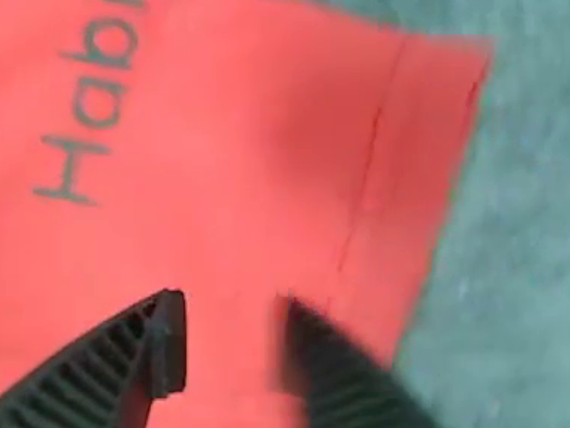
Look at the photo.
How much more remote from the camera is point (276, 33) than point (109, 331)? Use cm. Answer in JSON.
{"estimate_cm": 4.3}
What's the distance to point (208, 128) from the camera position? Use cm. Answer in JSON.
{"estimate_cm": 16.0}
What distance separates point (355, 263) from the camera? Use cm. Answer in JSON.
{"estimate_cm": 17.2}
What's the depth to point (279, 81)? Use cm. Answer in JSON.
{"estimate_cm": 15.9}
